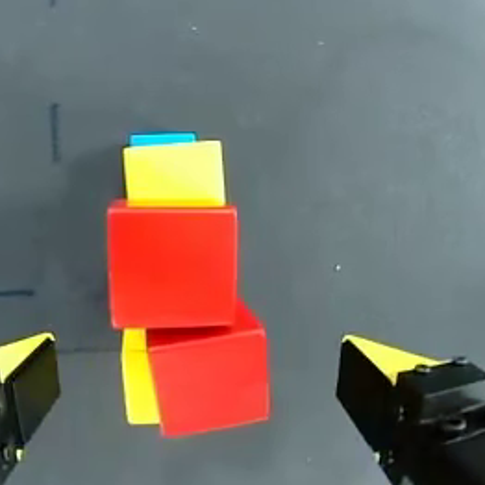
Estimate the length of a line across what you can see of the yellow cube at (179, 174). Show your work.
Physical span ≈ 3.0 cm
Endpoints: (124, 174), (223, 174)
Span in pixels = 223 - 124 = 99 px
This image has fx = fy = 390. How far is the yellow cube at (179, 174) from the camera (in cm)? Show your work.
Distance = focal length * physical span / span in pixels = 390 * 3.0 / 99 = 11.8 cm
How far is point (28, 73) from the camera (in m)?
0.19
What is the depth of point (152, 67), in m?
0.20
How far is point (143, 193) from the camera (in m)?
0.12
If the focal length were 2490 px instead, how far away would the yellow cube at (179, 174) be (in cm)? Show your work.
Distance = focal length * physical span / span in pixels = 2490 * 3.0 / 99 = 75.5 cm
